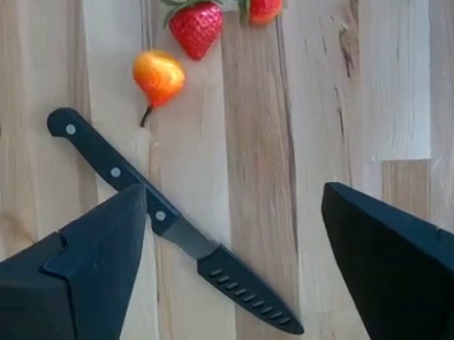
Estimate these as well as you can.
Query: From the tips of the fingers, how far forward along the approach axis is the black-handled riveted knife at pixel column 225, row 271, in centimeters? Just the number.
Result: 9.7
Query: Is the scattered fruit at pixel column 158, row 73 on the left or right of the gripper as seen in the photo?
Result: left
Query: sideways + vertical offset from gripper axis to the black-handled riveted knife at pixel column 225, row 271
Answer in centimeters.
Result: right: 0.2, down: 11.3
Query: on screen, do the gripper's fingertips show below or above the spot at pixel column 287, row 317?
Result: above
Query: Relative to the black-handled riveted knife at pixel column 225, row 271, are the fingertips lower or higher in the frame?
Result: higher
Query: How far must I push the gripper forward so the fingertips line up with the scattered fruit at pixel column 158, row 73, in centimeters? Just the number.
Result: 11.5
